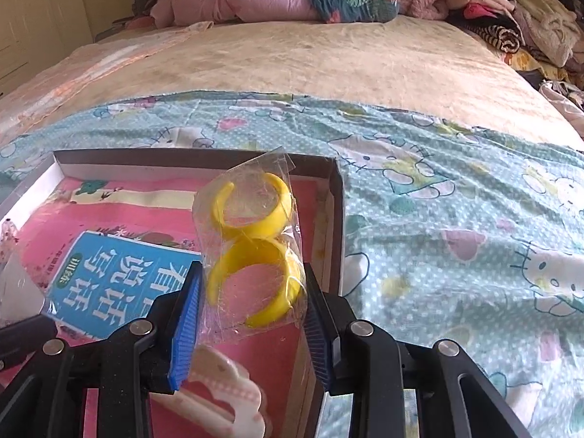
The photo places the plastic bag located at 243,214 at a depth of 5 inches.
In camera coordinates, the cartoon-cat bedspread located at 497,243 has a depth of 6 inches.
